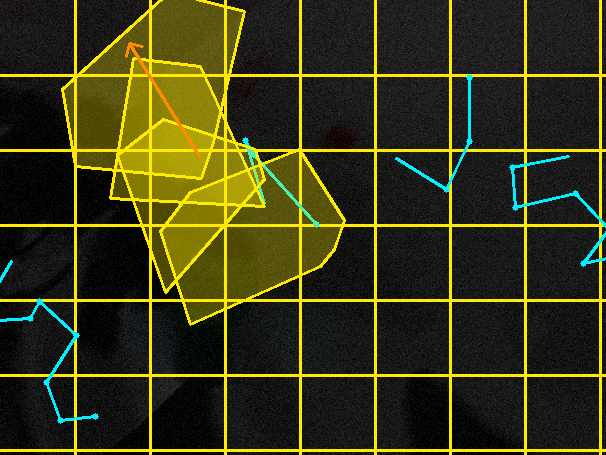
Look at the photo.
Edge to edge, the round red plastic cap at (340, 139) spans 1.2 inches.
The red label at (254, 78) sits 14.4 inches from the camera.
